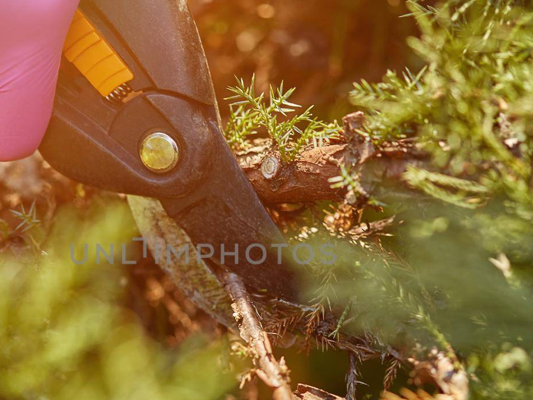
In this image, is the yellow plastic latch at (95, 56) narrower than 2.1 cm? Yes
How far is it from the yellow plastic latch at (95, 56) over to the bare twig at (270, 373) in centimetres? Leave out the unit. 9.7
